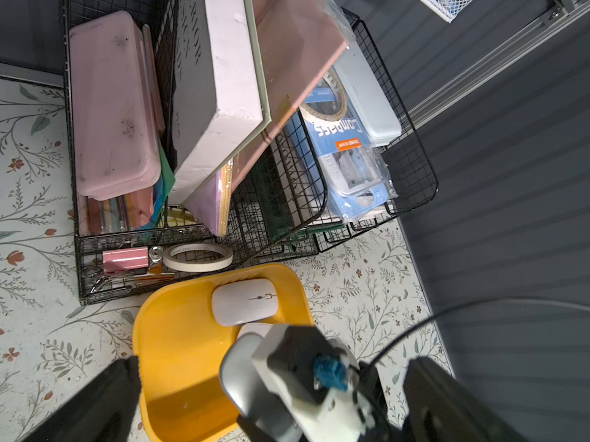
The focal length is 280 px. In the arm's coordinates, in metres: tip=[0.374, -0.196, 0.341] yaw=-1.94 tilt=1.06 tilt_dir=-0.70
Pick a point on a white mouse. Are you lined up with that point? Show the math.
White mouse: at (244, 301)
Where the gripper would land if it went straight down: (132, 375)
Offset right in the image ≈ 0.129 m
Offset up in the image ≈ 0.087 m
Image right, in the arm's axes = (cos(yaw), sin(yaw)) = (cos(-1.94), sin(-1.94)) = (-0.361, -0.933)
Image up, in the arm's axes = (-sin(yaw), cos(yaw)) = (0.933, -0.361)
Move = offset right · image right + offset up · image up = 0.129 · (-0.361, -0.933) + 0.087 · (0.933, -0.361) = (0.035, -0.152) m
Target = tip + move = (0.374, -0.196) + (0.035, -0.152) = (0.409, -0.348) m
Length of the move = √(0.035² + (-0.152)²) = 0.156 m
Lined up (within 0.02 m)? 0.156 ≥ 0.02, so no
